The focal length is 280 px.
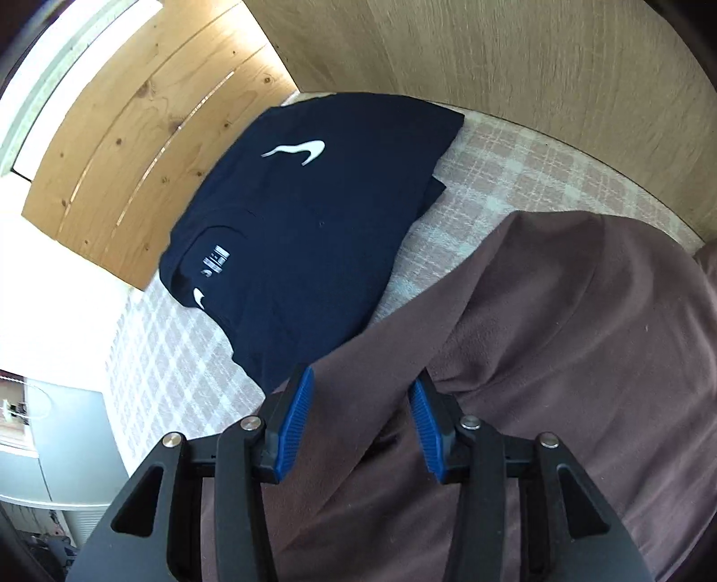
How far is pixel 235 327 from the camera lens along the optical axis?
0.596 ft

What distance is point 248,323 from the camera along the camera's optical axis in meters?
0.18

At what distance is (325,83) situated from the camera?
253mm

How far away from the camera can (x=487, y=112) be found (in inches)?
6.92

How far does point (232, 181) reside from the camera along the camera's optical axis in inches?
9.32

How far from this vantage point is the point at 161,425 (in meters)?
0.23

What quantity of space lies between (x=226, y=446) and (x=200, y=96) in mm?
384

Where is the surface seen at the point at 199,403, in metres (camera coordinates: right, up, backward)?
(-0.144, -0.095, -0.208)

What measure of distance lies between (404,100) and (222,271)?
0.21m

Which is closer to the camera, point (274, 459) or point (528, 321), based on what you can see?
point (274, 459)

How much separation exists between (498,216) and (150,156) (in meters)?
0.38

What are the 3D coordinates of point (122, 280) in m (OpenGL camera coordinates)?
(-0.330, 0.026, -0.280)

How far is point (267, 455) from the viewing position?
0.06 meters

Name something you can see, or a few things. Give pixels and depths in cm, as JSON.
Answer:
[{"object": "folded navy shirt", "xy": [313, 233], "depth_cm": 17.9}]

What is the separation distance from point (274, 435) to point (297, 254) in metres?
0.13

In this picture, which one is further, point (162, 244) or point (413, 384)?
point (162, 244)

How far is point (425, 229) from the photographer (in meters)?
0.17

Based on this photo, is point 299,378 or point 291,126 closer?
point 299,378
